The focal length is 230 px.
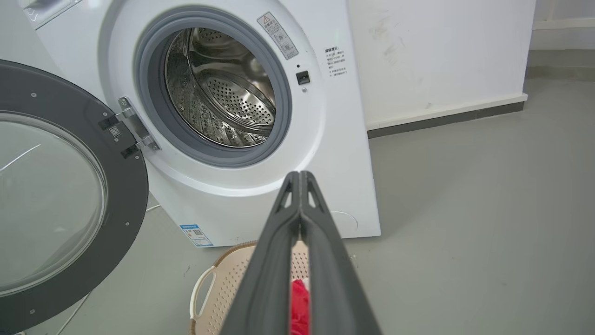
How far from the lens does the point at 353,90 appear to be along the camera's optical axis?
0.418 m

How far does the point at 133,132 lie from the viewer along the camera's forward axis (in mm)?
542

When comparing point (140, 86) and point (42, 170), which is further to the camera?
point (140, 86)

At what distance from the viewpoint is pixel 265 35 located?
0.404m

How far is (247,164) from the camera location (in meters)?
0.574

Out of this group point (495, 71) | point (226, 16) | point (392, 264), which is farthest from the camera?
point (495, 71)

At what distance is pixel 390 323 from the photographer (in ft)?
1.607

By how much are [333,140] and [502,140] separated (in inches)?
30.79

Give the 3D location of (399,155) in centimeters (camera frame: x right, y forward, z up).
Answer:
(42.8, 95.0, 4.2)

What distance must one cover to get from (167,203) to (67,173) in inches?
11.00

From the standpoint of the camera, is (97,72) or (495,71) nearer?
(97,72)

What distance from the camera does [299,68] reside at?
1.402ft

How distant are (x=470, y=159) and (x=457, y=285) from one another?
0.497m

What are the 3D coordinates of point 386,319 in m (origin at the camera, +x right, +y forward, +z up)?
(0.199, 0.495, -0.338)

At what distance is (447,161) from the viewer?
2.750 feet

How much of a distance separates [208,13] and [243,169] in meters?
0.334

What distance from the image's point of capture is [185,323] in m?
0.624
